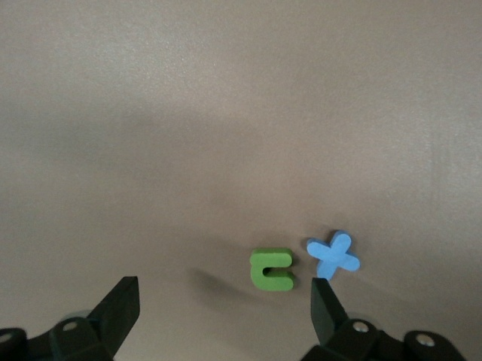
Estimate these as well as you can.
Suppose a caption reads 'the blue cross located at [333, 255] appears on the right side of the green u-shaped letter located at [260, 277]'. Is the caption in error? Return JSON.
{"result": "no"}
Which of the two gets the smaller horizontal pixel coordinate, the green u-shaped letter located at [260, 277] or the blue cross located at [333, 255]? Return JSON.
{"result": "the green u-shaped letter"}
